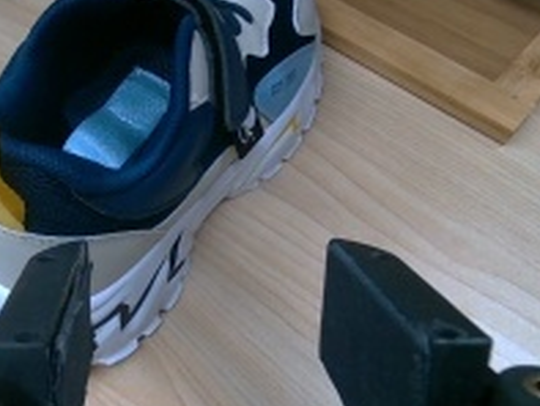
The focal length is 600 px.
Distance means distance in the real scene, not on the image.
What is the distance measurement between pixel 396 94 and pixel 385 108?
10mm

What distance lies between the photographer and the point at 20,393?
67 mm

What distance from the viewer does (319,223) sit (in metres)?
0.26

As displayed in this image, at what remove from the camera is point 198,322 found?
0.23 meters

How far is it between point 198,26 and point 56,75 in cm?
5.6

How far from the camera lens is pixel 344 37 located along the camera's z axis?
311mm

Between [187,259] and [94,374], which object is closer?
[94,374]

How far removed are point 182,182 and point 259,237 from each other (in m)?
0.07

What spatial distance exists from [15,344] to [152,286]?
0.497 ft

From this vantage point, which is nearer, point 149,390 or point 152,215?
point 152,215

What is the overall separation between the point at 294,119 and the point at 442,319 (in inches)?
7.75

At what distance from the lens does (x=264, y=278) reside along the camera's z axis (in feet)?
0.81

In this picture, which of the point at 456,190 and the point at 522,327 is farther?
the point at 456,190

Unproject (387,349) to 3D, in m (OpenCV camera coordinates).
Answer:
(0.015, 0.020, 0.083)

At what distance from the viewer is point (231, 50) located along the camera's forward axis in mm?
204

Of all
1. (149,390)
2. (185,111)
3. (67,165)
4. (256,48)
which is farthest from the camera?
(256,48)

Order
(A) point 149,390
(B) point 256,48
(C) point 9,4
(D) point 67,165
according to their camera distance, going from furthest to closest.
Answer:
(C) point 9,4, (B) point 256,48, (A) point 149,390, (D) point 67,165

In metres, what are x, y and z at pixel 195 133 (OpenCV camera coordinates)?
(-0.024, -0.022, 0.193)

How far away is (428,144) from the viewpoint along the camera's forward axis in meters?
0.29

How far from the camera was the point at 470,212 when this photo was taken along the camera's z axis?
0.894 feet

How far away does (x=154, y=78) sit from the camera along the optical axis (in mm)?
226

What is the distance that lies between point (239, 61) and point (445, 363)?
0.509 feet

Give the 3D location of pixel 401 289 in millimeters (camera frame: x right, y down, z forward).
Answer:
(18, 12, 88)
